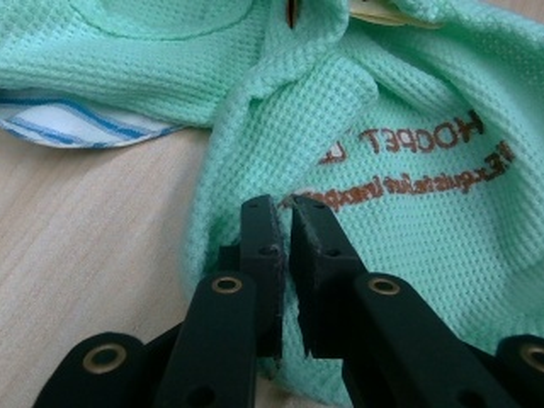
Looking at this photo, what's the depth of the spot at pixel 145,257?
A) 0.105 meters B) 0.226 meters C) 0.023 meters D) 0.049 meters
A)

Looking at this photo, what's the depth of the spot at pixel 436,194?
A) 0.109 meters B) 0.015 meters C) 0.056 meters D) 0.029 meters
A)

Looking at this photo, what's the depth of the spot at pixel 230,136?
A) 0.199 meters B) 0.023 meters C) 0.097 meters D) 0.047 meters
C)

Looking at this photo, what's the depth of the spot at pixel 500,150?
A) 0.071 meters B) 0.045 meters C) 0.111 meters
C)

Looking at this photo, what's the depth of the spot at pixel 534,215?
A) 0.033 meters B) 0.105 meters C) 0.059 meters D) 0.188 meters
B)

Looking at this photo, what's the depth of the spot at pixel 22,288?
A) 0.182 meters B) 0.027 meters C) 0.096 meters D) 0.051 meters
C)

